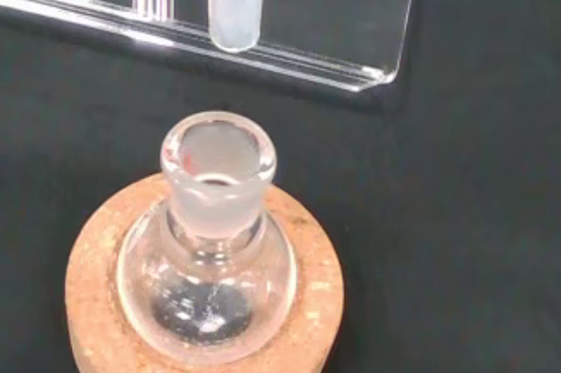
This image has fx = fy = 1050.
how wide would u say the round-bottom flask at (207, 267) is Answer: 1.8 inches.
